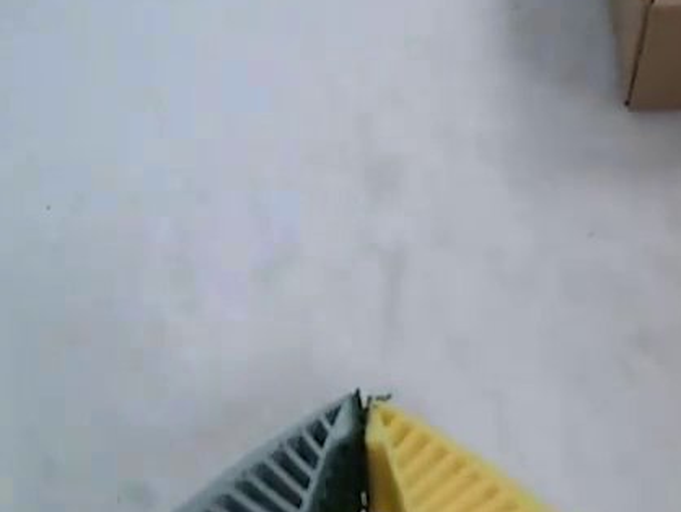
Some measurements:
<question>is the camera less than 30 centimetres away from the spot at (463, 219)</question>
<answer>Yes.</answer>
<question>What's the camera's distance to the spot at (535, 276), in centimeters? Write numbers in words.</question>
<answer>Seventeen centimetres.</answer>
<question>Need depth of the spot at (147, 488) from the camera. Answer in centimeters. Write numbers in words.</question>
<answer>Seventeen centimetres.</answer>
